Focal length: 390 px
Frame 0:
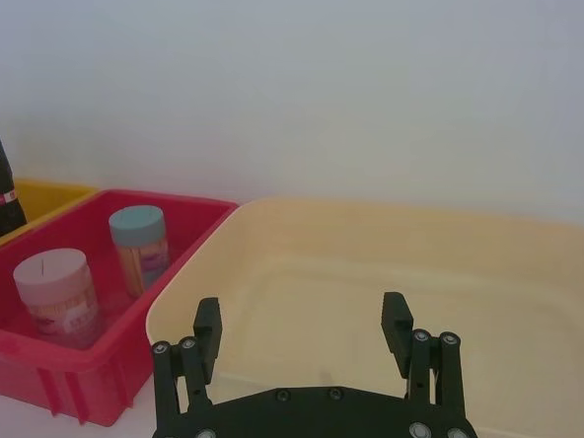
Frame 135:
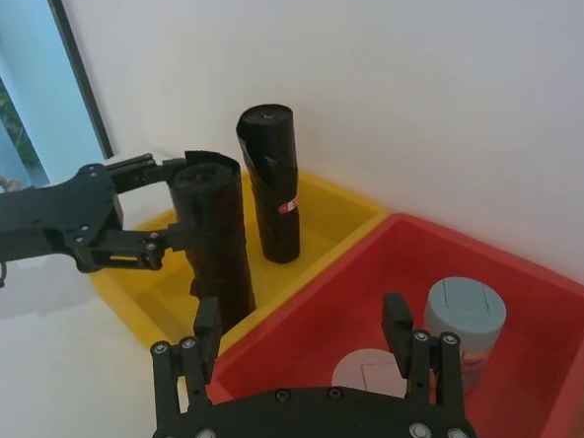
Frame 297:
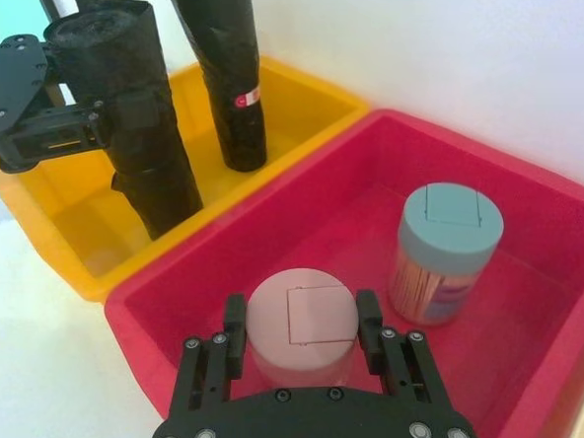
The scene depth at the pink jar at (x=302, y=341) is 6 inches.
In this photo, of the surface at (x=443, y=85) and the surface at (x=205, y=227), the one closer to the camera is the surface at (x=205, y=227).
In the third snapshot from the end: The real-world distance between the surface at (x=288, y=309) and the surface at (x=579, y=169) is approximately 11 inches.
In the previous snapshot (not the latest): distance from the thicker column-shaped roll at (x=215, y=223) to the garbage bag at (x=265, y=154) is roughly 4 inches
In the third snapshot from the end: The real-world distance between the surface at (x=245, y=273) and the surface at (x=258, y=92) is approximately 7 inches.
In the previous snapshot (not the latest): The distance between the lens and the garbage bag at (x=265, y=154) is 13 inches.
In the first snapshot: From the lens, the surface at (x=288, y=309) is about 14 inches away.
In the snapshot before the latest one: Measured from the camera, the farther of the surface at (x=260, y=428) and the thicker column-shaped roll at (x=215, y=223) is the thicker column-shaped roll at (x=215, y=223).
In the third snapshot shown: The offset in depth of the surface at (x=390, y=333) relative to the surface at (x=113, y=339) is -4 inches.
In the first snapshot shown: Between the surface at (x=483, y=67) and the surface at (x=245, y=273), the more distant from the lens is the surface at (x=245, y=273).
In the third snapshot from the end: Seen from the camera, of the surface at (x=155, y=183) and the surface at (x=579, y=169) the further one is the surface at (x=155, y=183).
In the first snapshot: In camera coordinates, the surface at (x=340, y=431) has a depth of 4 inches.
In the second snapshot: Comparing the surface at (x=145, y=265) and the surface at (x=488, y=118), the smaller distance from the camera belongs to the surface at (x=145, y=265).
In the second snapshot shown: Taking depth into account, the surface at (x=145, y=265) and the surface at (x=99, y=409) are 6 inches apart.
